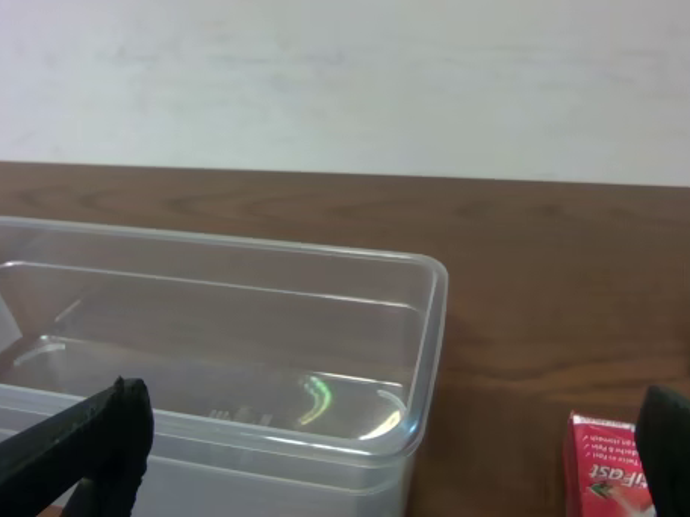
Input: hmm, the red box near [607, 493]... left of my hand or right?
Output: right
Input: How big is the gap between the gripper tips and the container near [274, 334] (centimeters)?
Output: around 24.7 centimeters
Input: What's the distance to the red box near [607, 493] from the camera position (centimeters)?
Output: around 22.2 centimeters
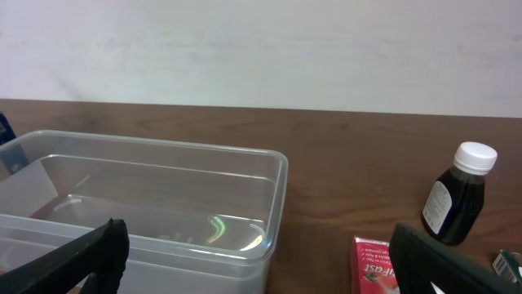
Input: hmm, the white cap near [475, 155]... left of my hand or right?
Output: right
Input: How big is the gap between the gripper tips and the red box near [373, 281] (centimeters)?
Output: around 17.8 centimeters
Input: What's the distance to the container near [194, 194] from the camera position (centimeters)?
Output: around 32.7 centimeters
